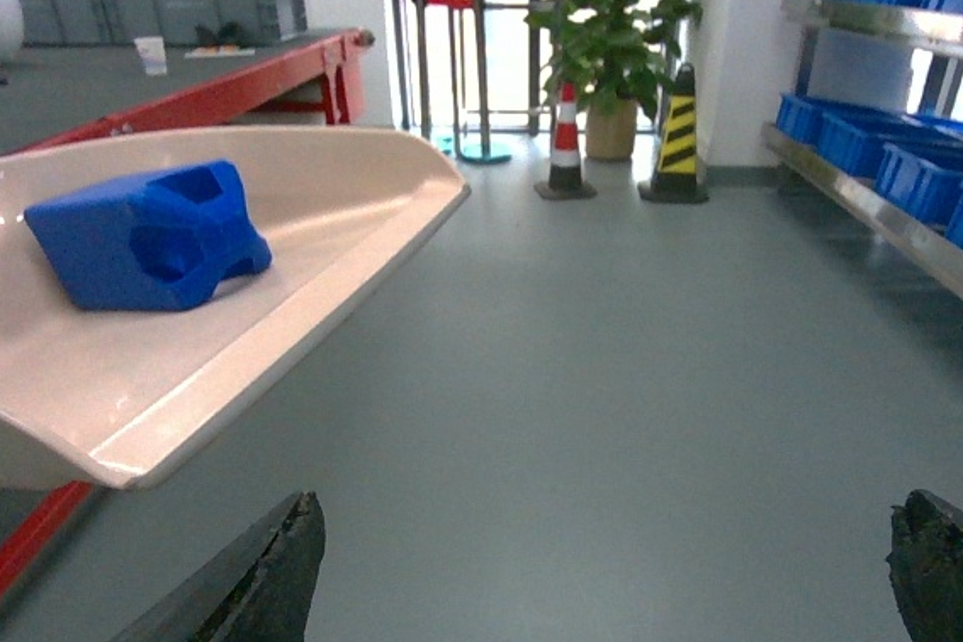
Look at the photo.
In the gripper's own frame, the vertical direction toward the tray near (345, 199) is down.
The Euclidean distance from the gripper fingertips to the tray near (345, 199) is 0.26m.
